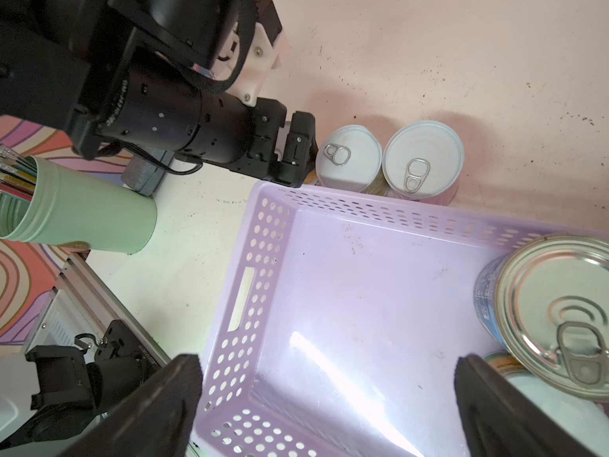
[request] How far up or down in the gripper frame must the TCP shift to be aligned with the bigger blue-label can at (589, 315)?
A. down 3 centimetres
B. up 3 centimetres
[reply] A.
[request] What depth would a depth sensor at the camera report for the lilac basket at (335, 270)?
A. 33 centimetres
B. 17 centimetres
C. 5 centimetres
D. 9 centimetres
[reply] A.
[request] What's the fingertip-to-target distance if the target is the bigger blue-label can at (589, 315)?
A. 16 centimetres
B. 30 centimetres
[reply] A.
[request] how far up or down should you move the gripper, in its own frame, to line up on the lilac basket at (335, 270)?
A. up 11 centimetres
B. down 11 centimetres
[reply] B.
